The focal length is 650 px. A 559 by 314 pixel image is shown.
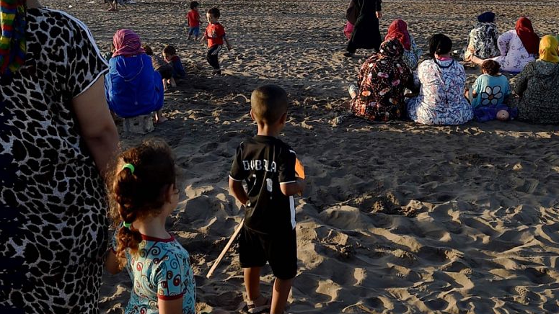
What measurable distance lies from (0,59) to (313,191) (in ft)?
12.9

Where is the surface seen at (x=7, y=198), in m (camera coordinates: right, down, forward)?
(-0.84, 0.13, 1.98)

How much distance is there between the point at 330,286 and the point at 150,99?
12.2ft

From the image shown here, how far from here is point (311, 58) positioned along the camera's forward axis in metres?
11.6

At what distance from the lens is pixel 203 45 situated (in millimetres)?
13127

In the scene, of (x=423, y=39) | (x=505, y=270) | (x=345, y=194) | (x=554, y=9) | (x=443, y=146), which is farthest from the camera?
(x=554, y=9)

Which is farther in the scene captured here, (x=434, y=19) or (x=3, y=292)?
(x=434, y=19)

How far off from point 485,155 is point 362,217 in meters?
2.10

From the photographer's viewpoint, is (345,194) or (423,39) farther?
(423,39)

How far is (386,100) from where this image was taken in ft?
25.4

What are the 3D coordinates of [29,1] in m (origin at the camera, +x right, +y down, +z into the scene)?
(-0.77, -0.48, 1.92)

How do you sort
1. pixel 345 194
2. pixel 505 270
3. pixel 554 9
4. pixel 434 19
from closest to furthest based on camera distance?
1. pixel 505 270
2. pixel 345 194
3. pixel 434 19
4. pixel 554 9

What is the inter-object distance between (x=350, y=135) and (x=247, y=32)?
27.1 feet

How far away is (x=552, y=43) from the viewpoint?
7.71 metres

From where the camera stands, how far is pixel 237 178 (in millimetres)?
3391

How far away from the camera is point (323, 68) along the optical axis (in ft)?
35.5

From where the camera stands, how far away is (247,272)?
368 cm

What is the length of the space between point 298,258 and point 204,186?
1.43 metres

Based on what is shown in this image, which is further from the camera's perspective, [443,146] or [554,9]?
[554,9]

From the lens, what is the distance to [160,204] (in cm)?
225

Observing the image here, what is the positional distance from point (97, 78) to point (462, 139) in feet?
18.7

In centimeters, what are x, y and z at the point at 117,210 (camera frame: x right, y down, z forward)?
(-56, 18, 224)

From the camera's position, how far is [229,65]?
36.1 ft
